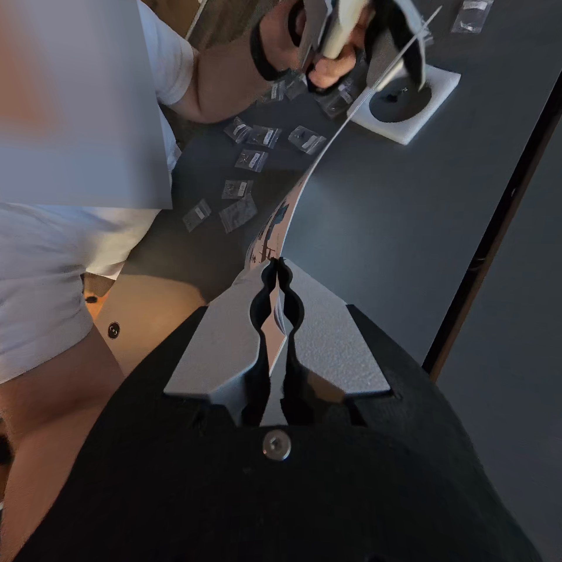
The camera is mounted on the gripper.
Work out how far the dark counter at (395, 243) is from the camera's viewpoint.
Estimated at 13.5 inches.
Work out how far the spot at pixel (540, 477) is from the camera's viewpoint.
Estimated at 10.0 inches.
Work out how far the spot at pixel (200, 242) is from the camera's viewpoint.
Estimated at 18.1 inches.
Work out how far the spot at pixel (498, 77) is from the camera's viewpoint.
Estimated at 13.4 inches.
